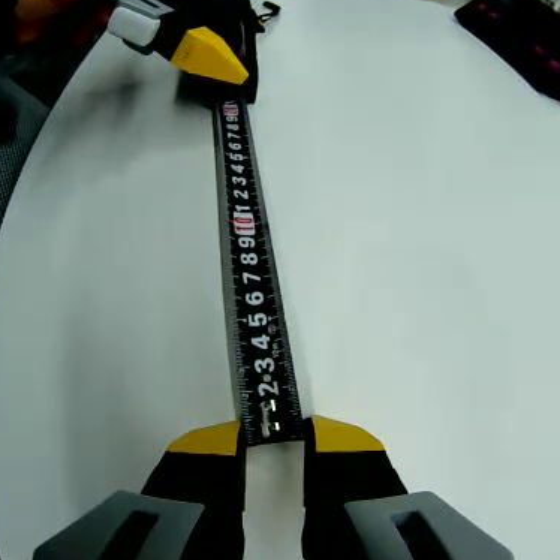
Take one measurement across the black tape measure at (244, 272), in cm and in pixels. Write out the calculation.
Actual span: about 2.2 cm
Edge pixels: (225, 276), (274, 268)
Span in the image = sqrt((274 - 225)^2 + (276 - 268)^2) = 50 px
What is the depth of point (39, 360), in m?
0.136
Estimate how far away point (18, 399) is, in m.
0.125
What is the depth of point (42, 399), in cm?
12.7
